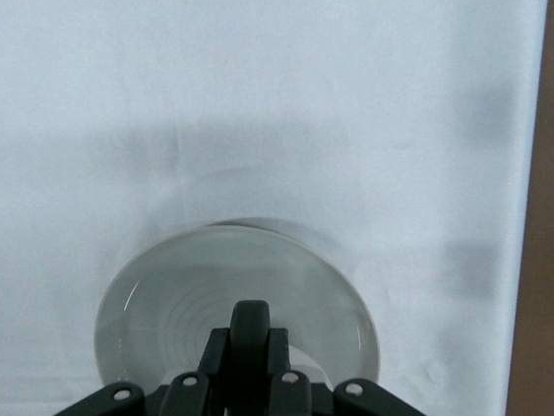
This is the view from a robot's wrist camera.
Prompt: Depth of pixel x=322, y=240 from the viewer, in centimeters? Roughly is fine.
Response: 24 centimeters

Prompt: Tell me the distance from the camera to pixel x=217, y=226. Answer in centimeters. Roughly is fine.
Response: 23 centimeters

Prompt: Range to pixel x=340, y=188, in centimeters? Roughly is fine.
Response: 23 centimeters

Prompt: Find the depth of pixel x=507, y=221. Answer in centimeters. Roughly is fine.
Response: 22 centimeters

Prompt: Estimate, in the real 3D scene, the distance from pixel x=423, y=133 to pixel x=507, y=221. Answer in centimeters. Roughly is fine.
Response: 7 centimeters

Prompt: Pixel x=31, y=295 — depth, in centimeters? Roughly is fine.
Response: 26 centimeters

Prompt: How far away from the viewer does pixel x=273, y=93 sit, in centimeters? Roughly is fine.
Response: 22 centimeters

